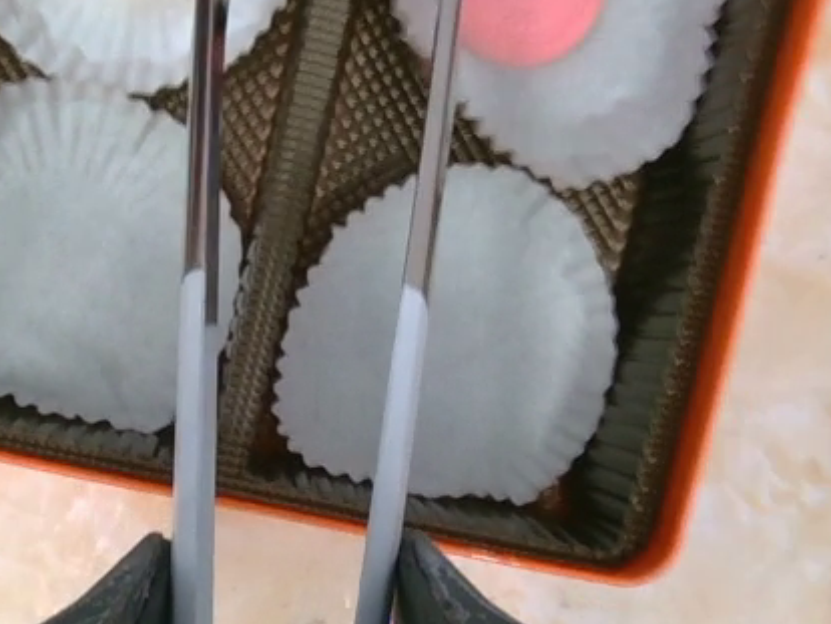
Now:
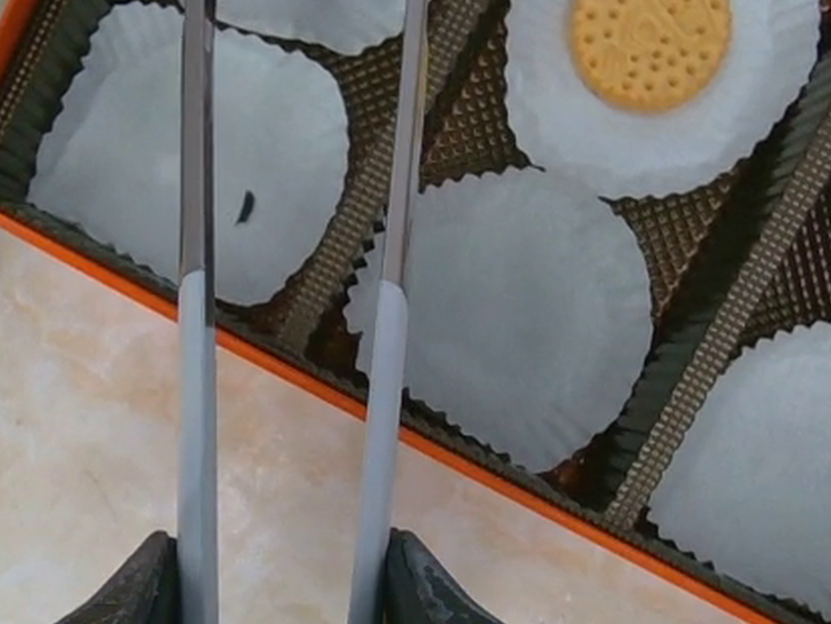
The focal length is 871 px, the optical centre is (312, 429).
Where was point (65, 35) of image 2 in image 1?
out of view
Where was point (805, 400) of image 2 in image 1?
[440, 268]
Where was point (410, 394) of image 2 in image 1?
[0, 378]
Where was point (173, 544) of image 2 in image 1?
on the gripper
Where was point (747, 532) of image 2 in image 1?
[418, 430]
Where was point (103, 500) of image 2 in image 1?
out of view
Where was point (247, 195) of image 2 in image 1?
out of view
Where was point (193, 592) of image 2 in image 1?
on the gripper
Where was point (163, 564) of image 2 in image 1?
on the gripper
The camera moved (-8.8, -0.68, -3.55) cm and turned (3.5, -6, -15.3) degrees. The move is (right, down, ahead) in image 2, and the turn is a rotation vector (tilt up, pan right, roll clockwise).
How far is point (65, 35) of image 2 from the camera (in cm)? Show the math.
Same point in image 1: out of view, so can't triangulate
Depth by eye ≈ 24.7 cm
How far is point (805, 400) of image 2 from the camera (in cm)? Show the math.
Same point in image 1: (440, 268)
Lens distortion: small
Without the rotation = (440, 268) rotated by (-3.5, 6, 15.3) degrees = (564, 371)
Parallax in x = 564 - 805 = -241 px
Pixels from centre = 564 - 312 = 252 px
Depth = (focal length · move right - pixels from centre · move ahead) / parallax = (871 · (-8.8) - 252 · (-3.55)) / (-241) = (-7664.8 - (-894.6)) / (-241) = -6770.2 / (-241) = 28.1 cm
